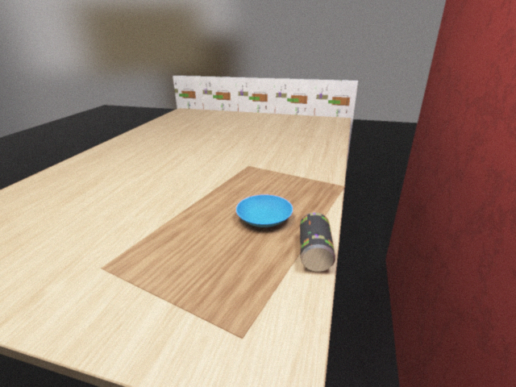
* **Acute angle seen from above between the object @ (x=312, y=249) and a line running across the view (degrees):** 84
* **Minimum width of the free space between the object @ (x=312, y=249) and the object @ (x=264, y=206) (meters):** 0.040
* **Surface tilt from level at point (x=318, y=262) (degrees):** 90
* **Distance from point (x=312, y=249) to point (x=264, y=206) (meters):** 0.262
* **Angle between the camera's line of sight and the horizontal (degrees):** 28
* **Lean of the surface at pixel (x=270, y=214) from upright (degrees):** 89
